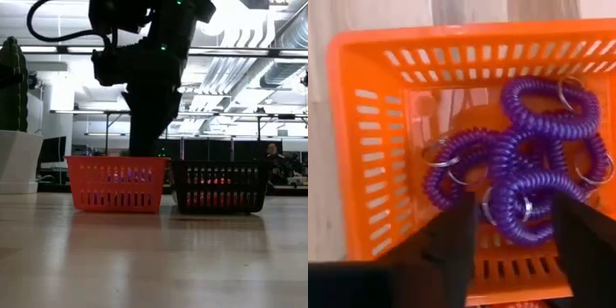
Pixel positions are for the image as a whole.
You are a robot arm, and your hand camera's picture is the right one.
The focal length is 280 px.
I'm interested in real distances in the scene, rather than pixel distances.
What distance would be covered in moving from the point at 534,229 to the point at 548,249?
0.019 metres

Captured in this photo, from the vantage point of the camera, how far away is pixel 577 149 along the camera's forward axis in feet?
0.515

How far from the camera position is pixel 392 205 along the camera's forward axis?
14.7cm

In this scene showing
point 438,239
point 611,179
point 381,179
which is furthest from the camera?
point 611,179

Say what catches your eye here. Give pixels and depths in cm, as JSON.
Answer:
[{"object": "orange bin", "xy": [349, 128], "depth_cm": 11.6}]

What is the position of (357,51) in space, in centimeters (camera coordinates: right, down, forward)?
(-4.2, -4.2, 11.8)

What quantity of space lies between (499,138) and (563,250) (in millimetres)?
64

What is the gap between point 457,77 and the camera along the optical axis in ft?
0.492

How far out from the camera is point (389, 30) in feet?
0.369

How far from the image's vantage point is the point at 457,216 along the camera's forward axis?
8.2 cm

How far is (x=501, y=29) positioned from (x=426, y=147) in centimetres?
8.1

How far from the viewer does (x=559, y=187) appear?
0.136 m

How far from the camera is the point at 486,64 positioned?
13.6 cm

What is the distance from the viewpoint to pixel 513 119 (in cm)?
13.5

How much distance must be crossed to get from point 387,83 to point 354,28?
4.9 centimetres

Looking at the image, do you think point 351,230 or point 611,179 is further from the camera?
point 611,179

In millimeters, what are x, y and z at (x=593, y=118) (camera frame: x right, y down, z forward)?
(67, -18, 135)

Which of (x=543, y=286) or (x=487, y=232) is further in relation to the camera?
(x=487, y=232)
